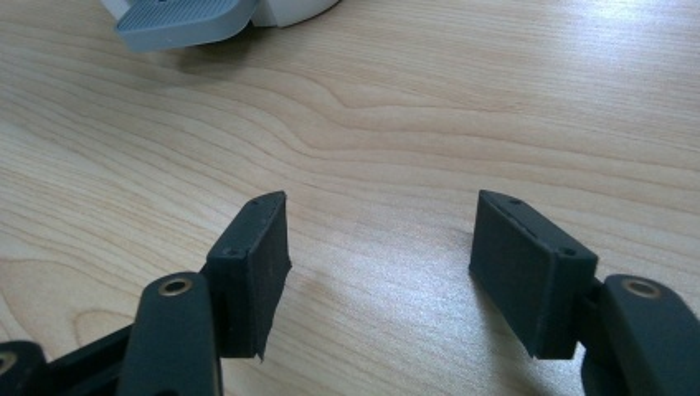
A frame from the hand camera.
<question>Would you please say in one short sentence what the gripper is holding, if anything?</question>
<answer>The gripper is not holding anything.</answer>
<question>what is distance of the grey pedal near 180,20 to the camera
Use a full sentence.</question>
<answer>The distance between the camera and the grey pedal near 180,20 comes out to 6.4 in.</answer>
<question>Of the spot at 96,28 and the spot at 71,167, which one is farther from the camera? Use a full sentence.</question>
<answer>Ranking the spot at 71,167 and the spot at 96,28 by depth, the farther comes out as the spot at 96,28.</answer>
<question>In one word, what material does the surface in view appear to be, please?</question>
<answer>Wood</answer>
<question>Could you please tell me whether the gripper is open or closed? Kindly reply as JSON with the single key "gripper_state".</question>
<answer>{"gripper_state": "open"}</answer>
